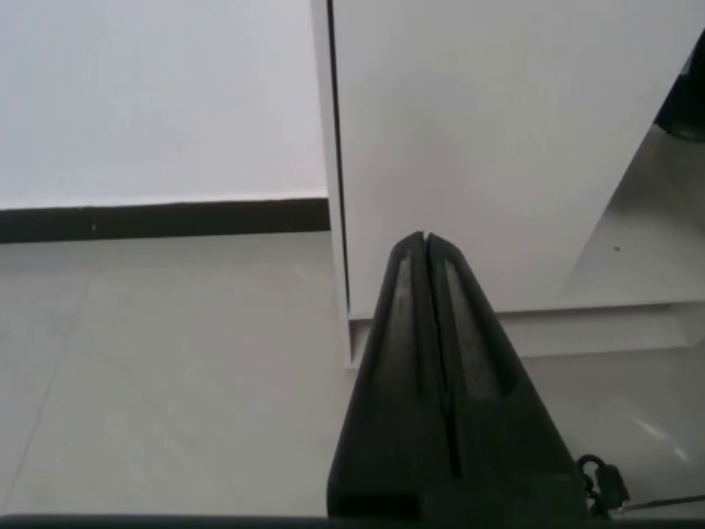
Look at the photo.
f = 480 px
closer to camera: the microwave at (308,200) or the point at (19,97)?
no microwave visible
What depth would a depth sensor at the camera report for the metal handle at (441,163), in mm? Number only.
no metal handle in this image
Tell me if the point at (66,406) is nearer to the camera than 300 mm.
no
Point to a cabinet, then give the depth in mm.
(507,119), 322 mm
